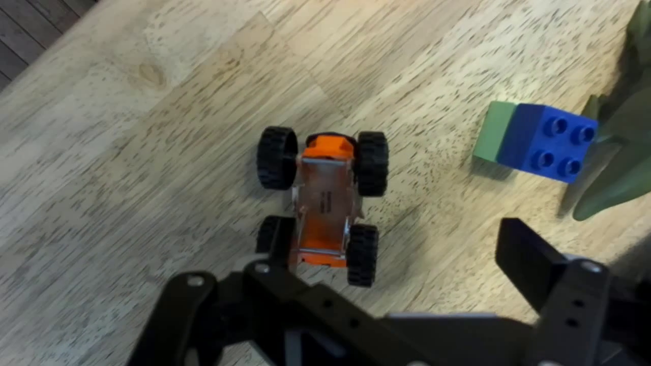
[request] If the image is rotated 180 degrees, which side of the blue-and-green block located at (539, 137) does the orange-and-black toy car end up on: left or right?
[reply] Right
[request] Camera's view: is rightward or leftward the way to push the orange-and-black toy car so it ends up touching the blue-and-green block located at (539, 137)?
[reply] Rightward
